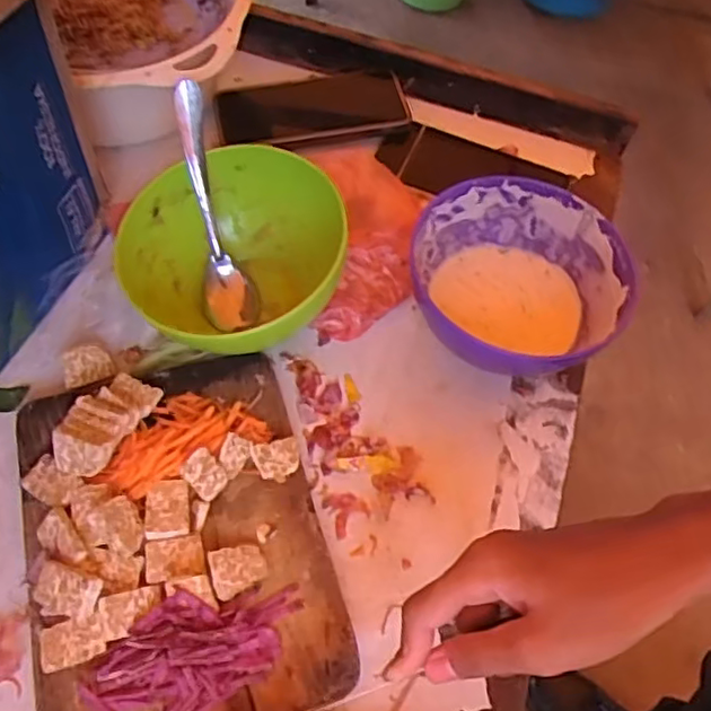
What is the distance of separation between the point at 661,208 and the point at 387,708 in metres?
1.485

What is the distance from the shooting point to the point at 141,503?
1.376 feet

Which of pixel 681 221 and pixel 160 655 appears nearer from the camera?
pixel 160 655

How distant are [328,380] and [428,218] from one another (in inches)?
5.28

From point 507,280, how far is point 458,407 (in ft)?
0.344

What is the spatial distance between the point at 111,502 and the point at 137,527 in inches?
0.84

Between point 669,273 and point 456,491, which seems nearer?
point 456,491

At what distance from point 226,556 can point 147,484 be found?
65 millimetres

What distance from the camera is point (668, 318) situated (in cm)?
144.1

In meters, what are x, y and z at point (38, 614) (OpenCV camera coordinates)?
(-0.177, 0.145, 0.389)

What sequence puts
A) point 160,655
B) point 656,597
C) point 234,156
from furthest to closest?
point 234,156 > point 160,655 > point 656,597

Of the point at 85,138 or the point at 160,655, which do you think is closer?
the point at 160,655

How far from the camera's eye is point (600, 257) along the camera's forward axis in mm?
496

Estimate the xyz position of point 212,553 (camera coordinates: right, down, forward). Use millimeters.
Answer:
(-83, 115, 403)

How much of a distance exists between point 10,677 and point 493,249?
16.45 inches

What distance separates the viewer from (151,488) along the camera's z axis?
0.414 metres

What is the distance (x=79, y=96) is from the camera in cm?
54.1

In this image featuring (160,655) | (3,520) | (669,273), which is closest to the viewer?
(160,655)

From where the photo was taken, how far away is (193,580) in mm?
385

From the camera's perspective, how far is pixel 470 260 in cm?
52.2

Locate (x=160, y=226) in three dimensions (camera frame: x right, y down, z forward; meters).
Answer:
(-0.139, -0.092, 0.497)

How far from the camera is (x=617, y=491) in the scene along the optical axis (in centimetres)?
123.2

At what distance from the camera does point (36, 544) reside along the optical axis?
0.407 metres
